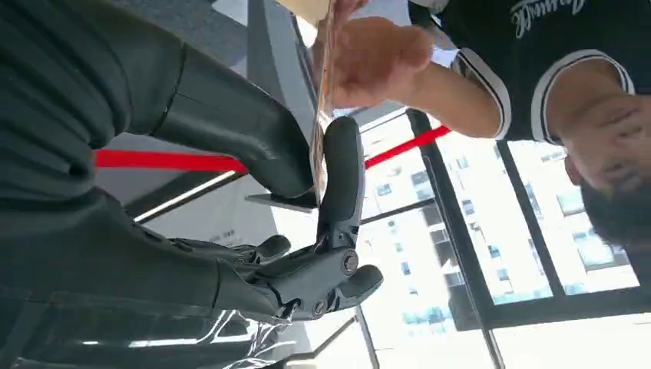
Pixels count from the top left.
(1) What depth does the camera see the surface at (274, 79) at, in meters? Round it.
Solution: Maybe 1.35 meters.
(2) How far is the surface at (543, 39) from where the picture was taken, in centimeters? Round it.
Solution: Around 67 centimeters.
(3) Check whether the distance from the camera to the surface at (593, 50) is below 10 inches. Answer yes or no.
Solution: no
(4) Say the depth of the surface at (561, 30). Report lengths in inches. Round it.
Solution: 26 inches from the camera.
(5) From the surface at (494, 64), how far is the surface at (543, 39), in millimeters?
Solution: Straight line: 96 millimeters.
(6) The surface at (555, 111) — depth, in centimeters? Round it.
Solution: It's 67 centimeters away.
